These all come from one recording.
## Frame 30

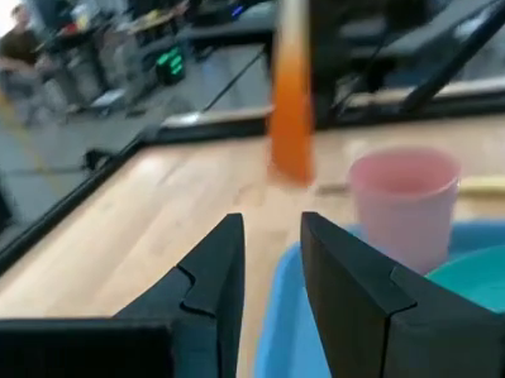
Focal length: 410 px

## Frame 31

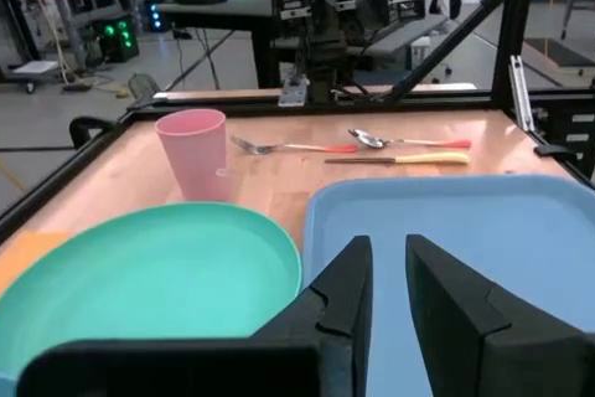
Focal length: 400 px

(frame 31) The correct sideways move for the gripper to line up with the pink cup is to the left.
